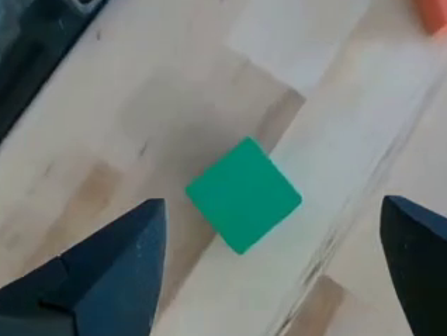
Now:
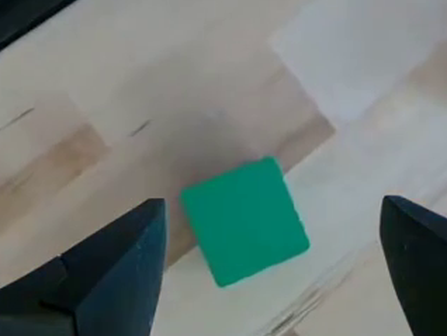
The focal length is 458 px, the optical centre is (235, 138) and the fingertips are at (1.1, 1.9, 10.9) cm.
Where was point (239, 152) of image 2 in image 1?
[226, 142]
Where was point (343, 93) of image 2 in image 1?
[303, 64]
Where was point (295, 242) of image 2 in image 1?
[289, 201]
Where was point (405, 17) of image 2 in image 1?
out of view
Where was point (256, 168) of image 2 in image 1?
[239, 151]
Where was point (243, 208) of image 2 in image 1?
[237, 186]
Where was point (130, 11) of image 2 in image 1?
[104, 58]
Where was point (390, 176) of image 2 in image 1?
[363, 122]
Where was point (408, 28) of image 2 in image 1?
out of view
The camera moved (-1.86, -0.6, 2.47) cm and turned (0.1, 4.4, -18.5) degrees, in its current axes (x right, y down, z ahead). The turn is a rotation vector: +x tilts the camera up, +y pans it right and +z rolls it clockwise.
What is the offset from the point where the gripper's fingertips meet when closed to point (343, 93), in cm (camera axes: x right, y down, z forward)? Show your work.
Same point in image 1: (303, 64)
Lens distortion: small
With the camera's turn undone = (303, 64) rotated by (-0.1, -4.4, 18.5) degrees = (288, 85)
Disparity in x = 288 - 343 = -55 px
Pixels from centre = 288 - 235 = 53 px
Depth = (focal length * move right - pixels from centre * move ahead) / disparity = (458 * (-1.86) - 53 * 2.47) / (-55) = (-851.88 - 130.91) / (-55) = -982.79 / (-55) = 17.9 cm
Right of the camera = (x - centre x) * depth / focal length = (343 - 235) * 17.9 / 458 = 4.2 cm
Down from the camera = (y - centre y) * depth / focal length = (93 - 138) * 17.9 / 458 = -1.8 cm
From the fingertips = (right, down, depth) - fingertips = (4.2, -1.8, 17.9) - (1.1, 1.9, 10.9) = (3.1, -3.7, 7.0) cm
Would the fingertips close on that exact spot? no
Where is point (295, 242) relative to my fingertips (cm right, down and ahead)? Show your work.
Same point in image 1: (289, 201)
Lens distortion: small
With the camera's turn undone = (289, 201) rotated by (-0.1, -4.4, 18.5) degrees = (231, 210)
Disparity in x = 231 - 295 = -64 px
Pixels from centre = 231 - 235 = -4 px
Depth = (focal length * move right - pixels from centre * move ahead) / disparity = (458 * (-1.86) - (-4) * 2.47) / (-64) = (-851.88 - (-9.88)) / (-64) = -842 / (-64) = 13.2 cm
Right of the camera = (x - centre x) * depth / focal length = (295 - 235) * 13.2 / 458 = 1.7 cm
Down from the camera = (y - centre y) * depth / focal length = (242 - 138) * 13.2 / 458 = 3.0 cm
From the fingertips = (right, down, depth) - fingertips = (1.7, 3.0, 13.2) - (1.1, 1.9, 10.9) = (0.6, 1.1, 2.3) cm
Would the fingertips close on that exact spot? no
